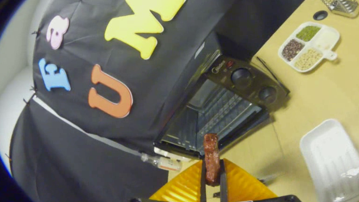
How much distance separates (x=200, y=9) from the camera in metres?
0.487

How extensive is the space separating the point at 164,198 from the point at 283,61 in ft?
1.465

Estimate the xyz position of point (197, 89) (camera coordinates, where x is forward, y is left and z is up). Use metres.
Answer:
(0.278, -0.033, 0.025)

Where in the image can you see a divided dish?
(309, 46)

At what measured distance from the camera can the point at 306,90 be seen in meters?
0.235

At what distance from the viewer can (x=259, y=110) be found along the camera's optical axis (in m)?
0.307

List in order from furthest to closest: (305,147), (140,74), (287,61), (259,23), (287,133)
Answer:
(140,74) > (259,23) > (287,61) > (287,133) > (305,147)

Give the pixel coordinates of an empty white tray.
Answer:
(335, 162)

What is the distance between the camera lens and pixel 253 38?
20.26 inches

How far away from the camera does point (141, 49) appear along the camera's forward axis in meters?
0.628

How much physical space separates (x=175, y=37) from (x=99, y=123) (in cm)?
76.4

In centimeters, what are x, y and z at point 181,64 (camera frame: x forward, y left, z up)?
(63.6, -0.5, 18.1)

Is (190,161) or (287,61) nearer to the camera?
(287,61)

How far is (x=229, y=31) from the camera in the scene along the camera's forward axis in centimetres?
51.8

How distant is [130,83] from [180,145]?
45.7 cm

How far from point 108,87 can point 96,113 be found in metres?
0.245

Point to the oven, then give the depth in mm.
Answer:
(228,104), 427 mm

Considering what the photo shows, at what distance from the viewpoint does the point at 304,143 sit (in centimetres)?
18.3

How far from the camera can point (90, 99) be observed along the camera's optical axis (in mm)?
809

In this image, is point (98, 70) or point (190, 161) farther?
point (98, 70)
